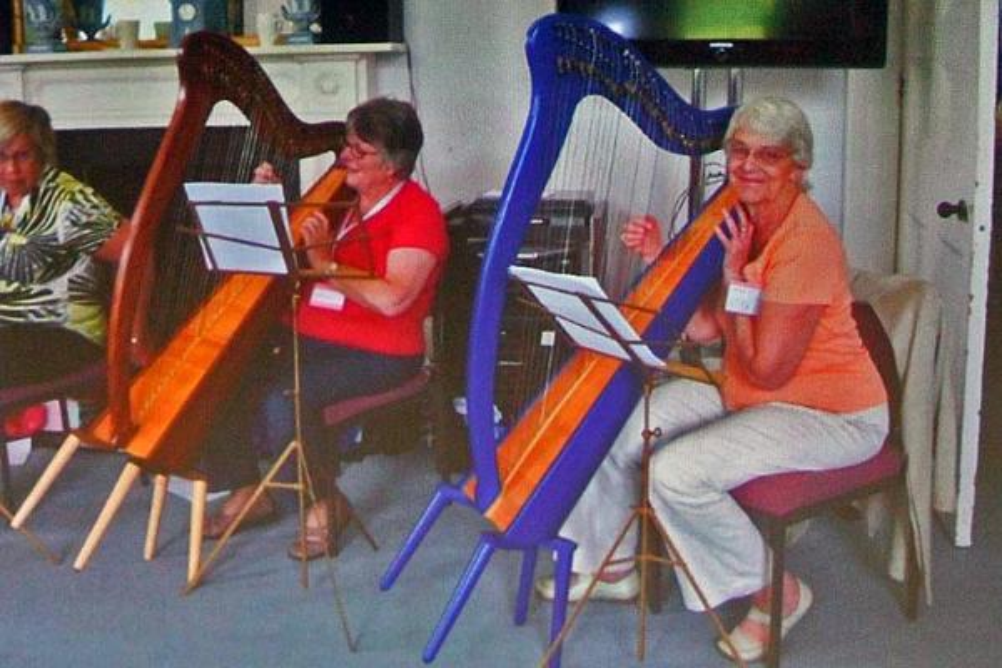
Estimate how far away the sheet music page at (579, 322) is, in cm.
201.4
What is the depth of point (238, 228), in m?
2.436
